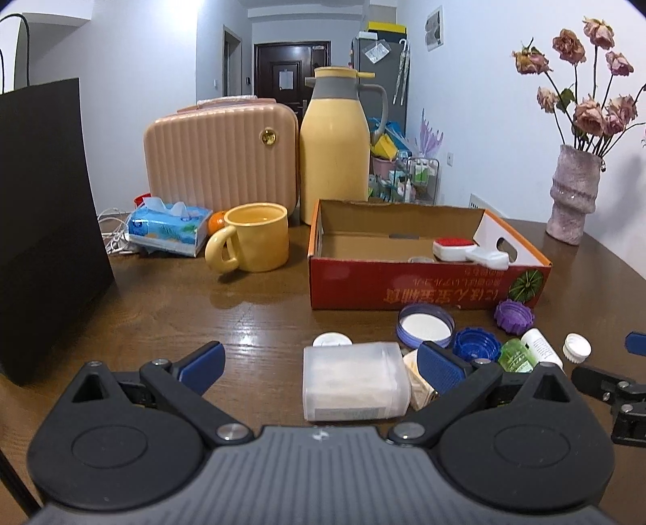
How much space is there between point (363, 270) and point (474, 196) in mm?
1468

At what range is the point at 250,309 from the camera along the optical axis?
362 millimetres

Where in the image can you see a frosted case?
(355, 382)

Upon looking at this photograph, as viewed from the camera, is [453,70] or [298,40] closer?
[453,70]

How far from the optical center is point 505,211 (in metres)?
1.208

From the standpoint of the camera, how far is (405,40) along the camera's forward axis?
7.648 ft

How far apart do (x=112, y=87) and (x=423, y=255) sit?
3.259 m

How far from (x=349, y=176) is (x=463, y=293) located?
0.312 metres

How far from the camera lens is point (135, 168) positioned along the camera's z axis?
2.475 m

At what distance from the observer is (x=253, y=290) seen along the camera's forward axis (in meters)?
0.397

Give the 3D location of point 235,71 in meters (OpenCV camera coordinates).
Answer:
(-1.169, -2.678, 3.327)

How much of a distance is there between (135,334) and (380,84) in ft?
10.116

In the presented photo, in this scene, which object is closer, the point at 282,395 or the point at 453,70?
the point at 282,395

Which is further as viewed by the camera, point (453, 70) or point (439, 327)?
point (453, 70)

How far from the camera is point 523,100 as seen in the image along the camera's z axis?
92.8 centimetres

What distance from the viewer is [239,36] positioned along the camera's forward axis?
305.9 cm

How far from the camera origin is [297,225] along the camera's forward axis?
0.596 metres

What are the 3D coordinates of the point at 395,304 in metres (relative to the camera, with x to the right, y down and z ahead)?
(0.087, 0.042, 0.352)

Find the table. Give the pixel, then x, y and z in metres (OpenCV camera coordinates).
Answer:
(250, 318), at (-0.083, 0.058, 0.345)
